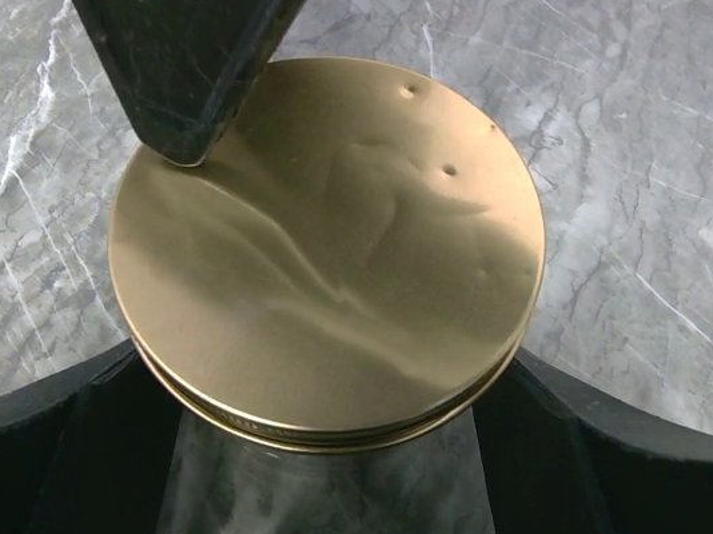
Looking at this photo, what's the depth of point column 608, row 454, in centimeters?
~6.8 cm.

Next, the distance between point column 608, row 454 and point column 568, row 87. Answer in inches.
~7.1 in.

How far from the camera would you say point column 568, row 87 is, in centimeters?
~21.0 cm.

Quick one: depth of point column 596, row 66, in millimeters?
~217 mm.

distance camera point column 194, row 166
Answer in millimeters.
~99 mm.

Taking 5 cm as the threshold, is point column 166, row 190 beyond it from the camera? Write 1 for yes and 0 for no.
1

